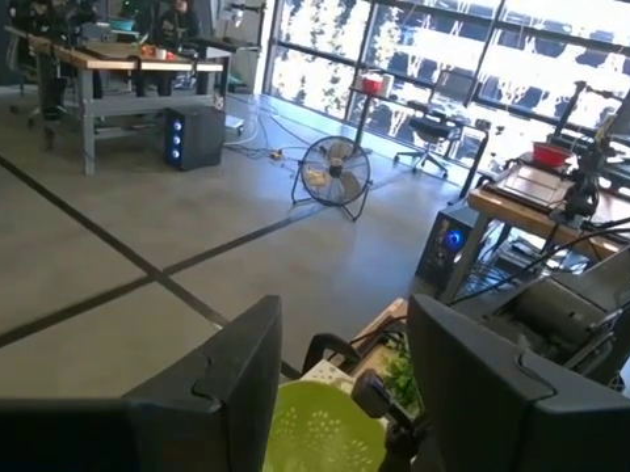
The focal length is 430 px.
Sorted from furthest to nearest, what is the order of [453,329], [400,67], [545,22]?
[400,67]
[545,22]
[453,329]

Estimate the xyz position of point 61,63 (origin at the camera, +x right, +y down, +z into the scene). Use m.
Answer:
(-1.948, -1.323, 3.224)

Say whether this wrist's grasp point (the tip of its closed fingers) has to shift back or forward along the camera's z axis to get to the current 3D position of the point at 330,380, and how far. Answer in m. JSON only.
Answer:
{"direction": "forward", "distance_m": 0.477}

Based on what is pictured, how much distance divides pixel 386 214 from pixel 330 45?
264.8 centimetres

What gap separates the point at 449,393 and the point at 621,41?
4871mm

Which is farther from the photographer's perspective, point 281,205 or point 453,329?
point 281,205

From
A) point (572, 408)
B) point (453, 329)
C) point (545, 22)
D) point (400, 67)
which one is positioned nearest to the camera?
point (572, 408)

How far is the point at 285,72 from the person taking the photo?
5.685 m

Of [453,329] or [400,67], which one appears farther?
[400,67]

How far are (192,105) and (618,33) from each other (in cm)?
385.3

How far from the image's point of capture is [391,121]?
5115 millimetres

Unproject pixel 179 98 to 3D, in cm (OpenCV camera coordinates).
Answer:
(-120.7, -121.8, 376.4)

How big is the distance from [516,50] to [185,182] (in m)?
3.451

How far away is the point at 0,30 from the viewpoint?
423.5cm

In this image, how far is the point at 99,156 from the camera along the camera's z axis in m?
3.697

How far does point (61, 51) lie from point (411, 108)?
345.6cm

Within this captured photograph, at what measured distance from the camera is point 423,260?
288.7 centimetres

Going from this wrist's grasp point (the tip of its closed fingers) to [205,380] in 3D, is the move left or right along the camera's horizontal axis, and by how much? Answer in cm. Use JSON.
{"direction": "left", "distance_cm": 2.6}

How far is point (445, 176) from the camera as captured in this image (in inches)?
197.42

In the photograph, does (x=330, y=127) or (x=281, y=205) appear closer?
(x=281, y=205)

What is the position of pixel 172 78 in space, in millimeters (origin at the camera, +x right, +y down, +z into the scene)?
(-1222, -1357, 3634)

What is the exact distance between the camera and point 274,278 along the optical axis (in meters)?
2.597

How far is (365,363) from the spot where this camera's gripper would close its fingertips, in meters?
0.657

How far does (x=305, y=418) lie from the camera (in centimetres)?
51.4

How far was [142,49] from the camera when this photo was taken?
10.965ft

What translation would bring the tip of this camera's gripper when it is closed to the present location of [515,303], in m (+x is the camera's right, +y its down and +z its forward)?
(0.173, 0.042, 0.276)

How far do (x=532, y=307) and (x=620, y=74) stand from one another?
14.885 feet
